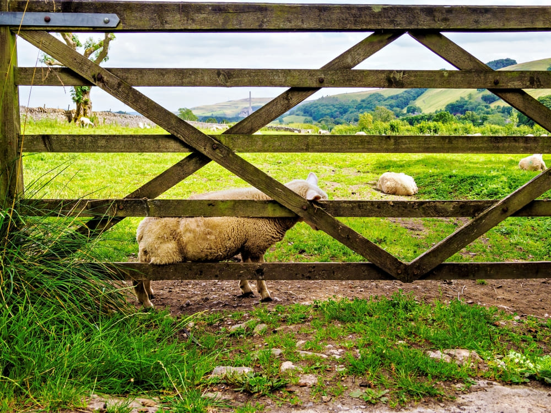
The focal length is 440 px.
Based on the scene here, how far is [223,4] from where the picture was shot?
3947 mm

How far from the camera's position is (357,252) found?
4305mm

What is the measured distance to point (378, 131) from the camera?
1947cm

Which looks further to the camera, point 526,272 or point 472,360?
point 526,272

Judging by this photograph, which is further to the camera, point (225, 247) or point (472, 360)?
point (225, 247)

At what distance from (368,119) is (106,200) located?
2616cm

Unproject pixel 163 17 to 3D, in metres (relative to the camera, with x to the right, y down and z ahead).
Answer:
(-1.01, -1.70, 4.00)

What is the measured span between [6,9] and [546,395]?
5316 mm

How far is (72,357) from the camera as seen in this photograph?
3006 mm

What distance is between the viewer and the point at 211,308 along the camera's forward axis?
17.0 ft

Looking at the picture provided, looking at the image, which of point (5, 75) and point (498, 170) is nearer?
point (5, 75)

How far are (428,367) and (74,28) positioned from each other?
417 centimetres

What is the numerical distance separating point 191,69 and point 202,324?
8.32 ft

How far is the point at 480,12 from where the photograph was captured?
13.3 feet

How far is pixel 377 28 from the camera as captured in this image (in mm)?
4023

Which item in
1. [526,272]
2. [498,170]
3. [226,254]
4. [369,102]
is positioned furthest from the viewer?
[369,102]

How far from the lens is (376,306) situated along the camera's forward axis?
15.6ft

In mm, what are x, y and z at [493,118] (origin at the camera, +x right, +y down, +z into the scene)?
(20028, -8077, 40781)

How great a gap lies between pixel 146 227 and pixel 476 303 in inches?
152

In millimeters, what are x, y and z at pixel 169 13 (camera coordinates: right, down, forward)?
(-953, -1736, 3988)

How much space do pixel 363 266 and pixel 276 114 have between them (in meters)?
1.71

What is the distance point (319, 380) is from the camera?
329cm

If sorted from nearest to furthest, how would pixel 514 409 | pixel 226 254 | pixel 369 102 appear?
pixel 514 409
pixel 226 254
pixel 369 102
